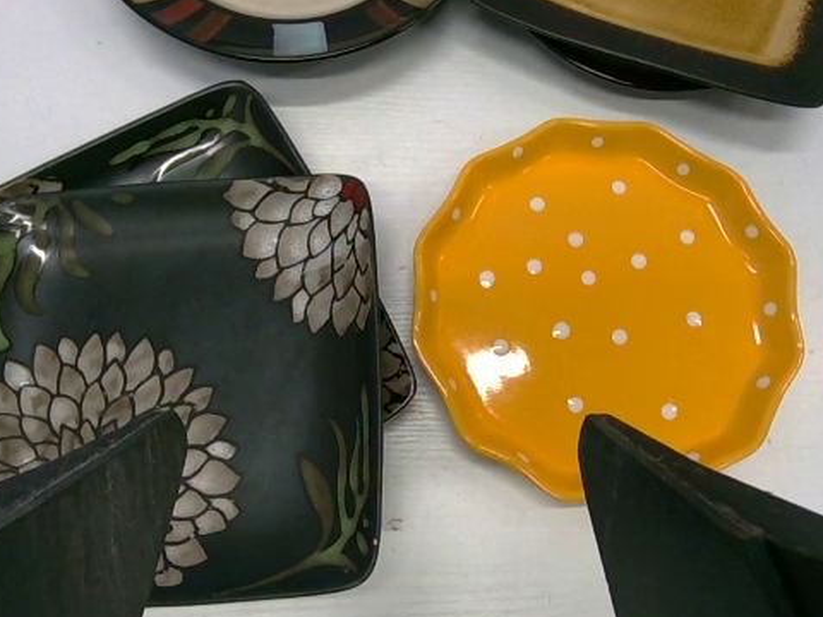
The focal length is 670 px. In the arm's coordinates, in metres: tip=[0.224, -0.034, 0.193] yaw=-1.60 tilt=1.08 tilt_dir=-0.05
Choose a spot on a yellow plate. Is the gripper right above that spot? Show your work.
Yellow plate: at (606, 271)
Going straight down, the gripper lands at: (380, 454)
Offset right in the picture ~ 0.113 m
Offset up in the picture ~ 0.094 m
Picture right, in the arm's axes = (cos(yaw), sin(yaw)) = (cos(-1.60), sin(-1.60)) = (-0.029, -1.000)
Picture up, in the arm's axes = (-sin(yaw), cos(yaw)) = (1.000, -0.029)
Move = offset right * picture right + offset up * picture up = 0.113 * (-0.029, -1.000) + 0.094 * (1.000, -0.029) = (0.091, -0.116) m
Goal = tip + move = (0.224, -0.034) + (0.091, -0.116) = (0.315, -0.150) m
Length of the move = sqrt(0.091**2 + (-0.116)**2) = 0.147 m
Lined up (within 0.02 m)? 0.147 >= 0.02, so no
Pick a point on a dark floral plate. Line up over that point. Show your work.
Dark floral plate: at (216, 300)
Going straight down, the gripper lands at: (380, 454)
Offset right in the picture ~ -0.079 m
Offset up in the picture ~ 0.073 m
Picture right, in the arm's axes = (cos(yaw), sin(yaw)) = (cos(-1.60), sin(-1.60)) = (-0.029, -1.000)
Picture up, in the arm's axes = (-sin(yaw), cos(yaw)) = (1.000, -0.029)
Move = offset right * picture right + offset up * picture up = -0.079 * (-0.029, -1.000) + 0.073 * (1.000, -0.029) = (0.075, 0.077) m
Goal = tip + move = (0.224, -0.034) + (0.075, 0.077) = (0.299, 0.043) m
Length of the move = sqrt(0.075**2 + 0.077**2) = 0.107 m
Lined up before moving (within 0.02 m)? 0.107 >= 0.02, so no
